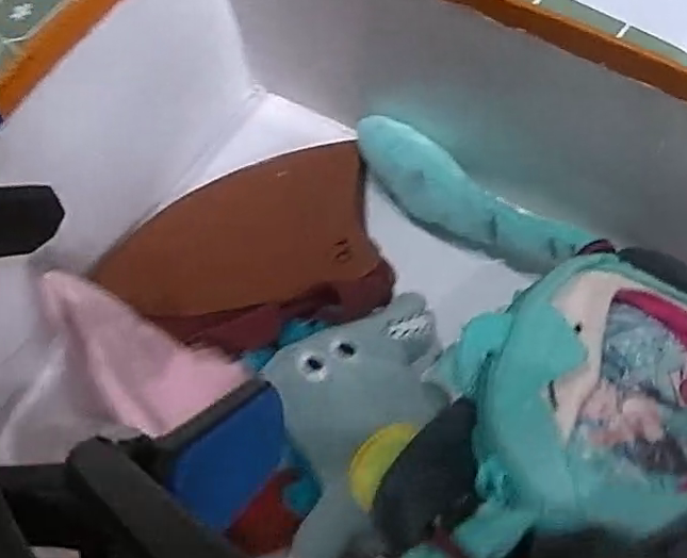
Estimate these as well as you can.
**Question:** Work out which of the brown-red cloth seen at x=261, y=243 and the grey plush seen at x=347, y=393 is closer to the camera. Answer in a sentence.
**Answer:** The grey plush is closer.

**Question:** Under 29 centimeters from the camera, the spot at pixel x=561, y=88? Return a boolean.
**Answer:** True

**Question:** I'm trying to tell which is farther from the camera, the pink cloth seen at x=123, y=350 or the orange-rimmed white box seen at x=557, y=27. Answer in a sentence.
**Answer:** The pink cloth is farther.

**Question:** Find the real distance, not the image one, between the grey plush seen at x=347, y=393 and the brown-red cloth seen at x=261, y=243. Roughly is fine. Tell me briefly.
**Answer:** Looks like 8 centimeters.

